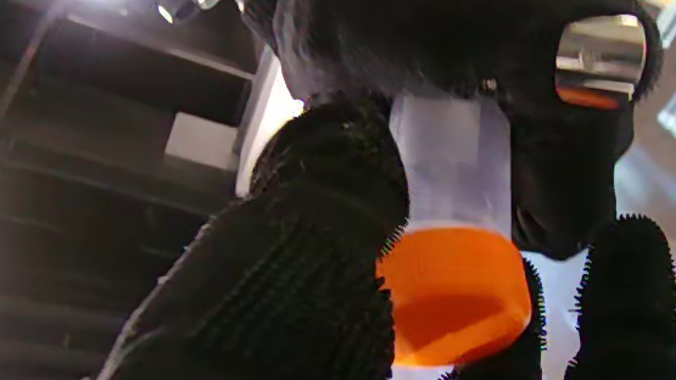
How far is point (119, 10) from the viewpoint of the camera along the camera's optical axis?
17.118ft

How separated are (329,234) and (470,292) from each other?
0.056m

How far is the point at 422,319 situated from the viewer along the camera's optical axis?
133 millimetres

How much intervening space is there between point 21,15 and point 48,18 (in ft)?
0.534

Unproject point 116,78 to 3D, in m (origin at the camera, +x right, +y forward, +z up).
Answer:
(-1.514, 5.105, 0.758)

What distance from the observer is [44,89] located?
16.126 ft

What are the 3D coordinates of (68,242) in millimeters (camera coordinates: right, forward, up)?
(-1465, 3978, -312)

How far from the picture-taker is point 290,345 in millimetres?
76

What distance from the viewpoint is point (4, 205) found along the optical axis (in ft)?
12.752

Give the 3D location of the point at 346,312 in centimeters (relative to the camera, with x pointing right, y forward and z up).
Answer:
(0.1, 8.0, -1.5)

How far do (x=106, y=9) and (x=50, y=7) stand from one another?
1.171 ft

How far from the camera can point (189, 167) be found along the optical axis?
178.73 inches

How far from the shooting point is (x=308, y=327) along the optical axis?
0.077 meters

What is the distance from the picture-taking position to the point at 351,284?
8.2 centimetres

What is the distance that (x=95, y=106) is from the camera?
16.198ft

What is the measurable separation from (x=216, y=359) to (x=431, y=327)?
6.9 centimetres
